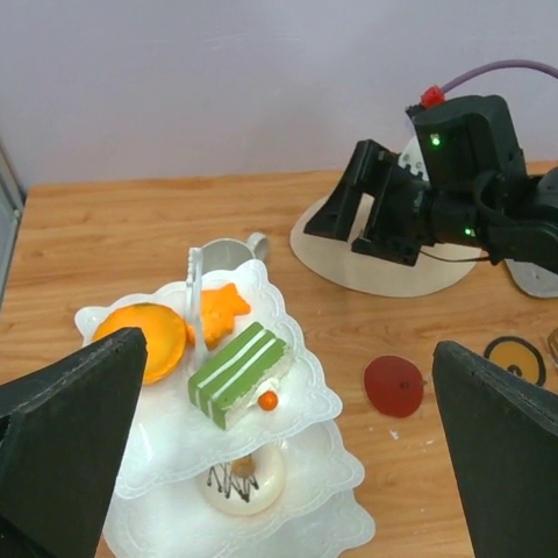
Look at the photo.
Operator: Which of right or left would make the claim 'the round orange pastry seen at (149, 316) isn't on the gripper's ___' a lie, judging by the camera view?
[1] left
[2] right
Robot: [1]
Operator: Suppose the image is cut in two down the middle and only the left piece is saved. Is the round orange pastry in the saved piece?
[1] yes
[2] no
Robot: [1]
